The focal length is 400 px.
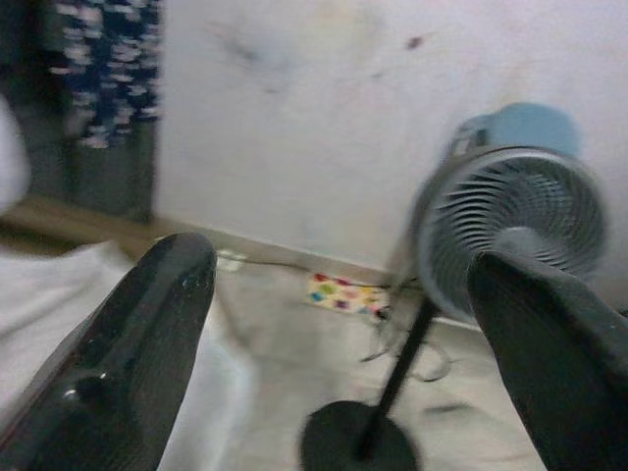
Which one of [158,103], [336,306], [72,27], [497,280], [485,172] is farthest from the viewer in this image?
[336,306]

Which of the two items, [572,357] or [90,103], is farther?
[90,103]

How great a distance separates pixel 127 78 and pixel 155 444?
3.374 feet

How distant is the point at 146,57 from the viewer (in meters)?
0.939

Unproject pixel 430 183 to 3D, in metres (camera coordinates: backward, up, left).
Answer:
(-0.538, 0.071, -0.155)

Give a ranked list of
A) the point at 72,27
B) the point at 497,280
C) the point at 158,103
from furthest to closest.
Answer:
1. the point at 158,103
2. the point at 72,27
3. the point at 497,280

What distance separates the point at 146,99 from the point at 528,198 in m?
0.881

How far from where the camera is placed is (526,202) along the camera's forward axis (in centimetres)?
51.7

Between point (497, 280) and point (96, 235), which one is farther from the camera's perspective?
point (96, 235)

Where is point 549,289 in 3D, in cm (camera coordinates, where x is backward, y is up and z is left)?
(-7.3, -1.0, -4.3)

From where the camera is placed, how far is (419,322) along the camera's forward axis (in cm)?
72.1

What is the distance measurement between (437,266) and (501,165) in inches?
6.08

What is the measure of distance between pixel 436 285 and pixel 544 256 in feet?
0.482

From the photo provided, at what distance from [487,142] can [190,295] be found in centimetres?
123.2

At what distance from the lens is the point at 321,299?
1.358 metres

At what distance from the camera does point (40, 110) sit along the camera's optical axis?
0.775 metres

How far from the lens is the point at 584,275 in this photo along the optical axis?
0.539 metres

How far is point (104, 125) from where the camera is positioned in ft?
2.546

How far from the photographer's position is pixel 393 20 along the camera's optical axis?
111.3 centimetres

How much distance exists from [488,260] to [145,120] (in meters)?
1.065

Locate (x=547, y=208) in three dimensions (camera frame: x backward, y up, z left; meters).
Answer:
(-0.519, 0.037, -0.303)

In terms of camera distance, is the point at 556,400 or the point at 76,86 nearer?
the point at 556,400

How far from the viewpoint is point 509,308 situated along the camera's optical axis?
83mm
